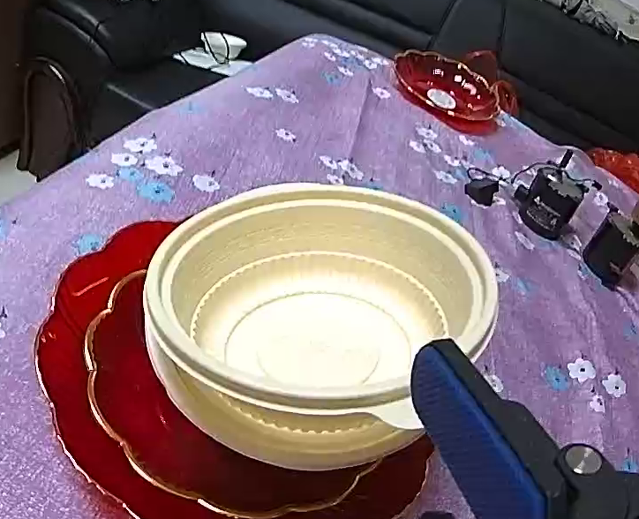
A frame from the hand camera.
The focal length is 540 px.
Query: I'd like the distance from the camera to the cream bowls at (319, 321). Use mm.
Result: 268mm
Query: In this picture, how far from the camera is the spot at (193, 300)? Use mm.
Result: 243mm
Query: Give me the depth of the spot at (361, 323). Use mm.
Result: 269mm
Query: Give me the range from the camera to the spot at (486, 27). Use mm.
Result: 1410mm
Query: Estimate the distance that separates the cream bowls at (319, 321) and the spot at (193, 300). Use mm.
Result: 63mm
